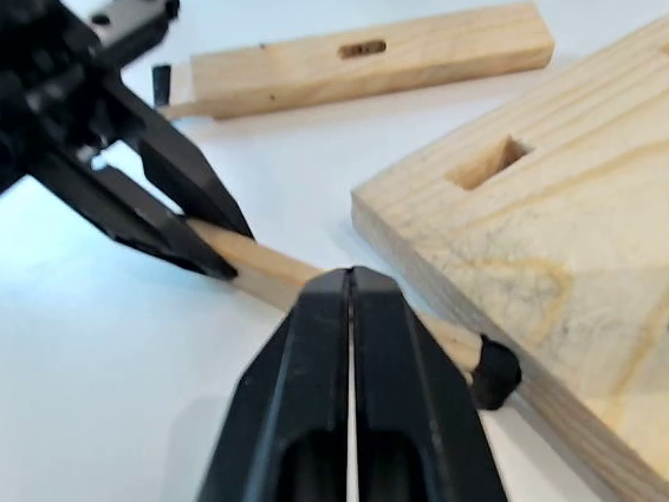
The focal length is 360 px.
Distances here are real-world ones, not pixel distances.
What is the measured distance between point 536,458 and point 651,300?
0.054 meters

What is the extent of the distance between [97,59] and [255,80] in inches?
4.28

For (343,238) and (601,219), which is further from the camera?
(343,238)

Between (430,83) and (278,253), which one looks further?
(430,83)

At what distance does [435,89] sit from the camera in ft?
0.740

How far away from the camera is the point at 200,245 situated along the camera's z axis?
134 mm

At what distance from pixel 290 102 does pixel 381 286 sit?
0.599 feet

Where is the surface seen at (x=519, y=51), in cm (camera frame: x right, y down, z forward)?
(10.5, -11.3, 20.8)

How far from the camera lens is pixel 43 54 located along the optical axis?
12.1 centimetres

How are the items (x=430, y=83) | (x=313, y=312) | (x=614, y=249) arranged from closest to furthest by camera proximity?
1. (x=313, y=312)
2. (x=614, y=249)
3. (x=430, y=83)

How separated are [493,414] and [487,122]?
117 millimetres

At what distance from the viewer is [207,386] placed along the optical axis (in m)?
0.124

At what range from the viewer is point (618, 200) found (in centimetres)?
11.9

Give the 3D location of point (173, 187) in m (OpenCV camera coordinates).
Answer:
(-0.066, -0.026, 0.148)

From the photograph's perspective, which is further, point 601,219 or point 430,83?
point 430,83

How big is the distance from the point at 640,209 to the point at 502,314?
0.061m

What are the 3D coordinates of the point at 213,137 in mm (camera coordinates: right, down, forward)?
(-75, -70, 225)

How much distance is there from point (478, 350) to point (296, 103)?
0.191 meters

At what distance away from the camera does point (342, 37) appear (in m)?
0.231

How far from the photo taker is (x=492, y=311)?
0.102 metres

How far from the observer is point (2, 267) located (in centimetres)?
17.6

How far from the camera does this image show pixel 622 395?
0.084 metres

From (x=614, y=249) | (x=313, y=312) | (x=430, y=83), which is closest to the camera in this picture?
(x=313, y=312)
